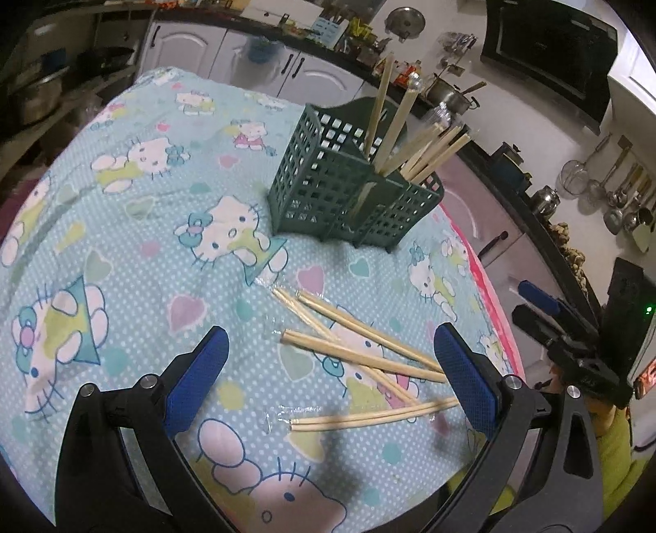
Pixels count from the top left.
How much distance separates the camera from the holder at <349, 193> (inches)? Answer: I'd estimate 10 in.
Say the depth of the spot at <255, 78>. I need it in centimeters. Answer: Approximately 104 cm.
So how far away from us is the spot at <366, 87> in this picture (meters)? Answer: The camera is 1.17 m from the spot at <366, 87>.
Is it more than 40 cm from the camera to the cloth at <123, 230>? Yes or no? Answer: No.
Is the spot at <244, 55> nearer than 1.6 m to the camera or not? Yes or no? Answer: Yes.
